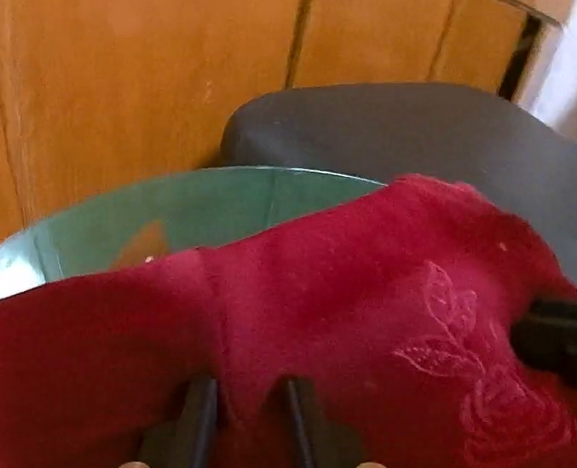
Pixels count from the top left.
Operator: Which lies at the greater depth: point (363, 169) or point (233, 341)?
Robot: Point (363, 169).
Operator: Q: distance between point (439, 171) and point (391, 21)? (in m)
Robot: 0.471 metres.
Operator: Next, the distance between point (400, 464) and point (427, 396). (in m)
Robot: 0.022 metres.
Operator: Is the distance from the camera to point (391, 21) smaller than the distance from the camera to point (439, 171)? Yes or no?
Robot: No.
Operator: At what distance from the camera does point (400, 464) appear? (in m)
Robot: 0.099 metres.
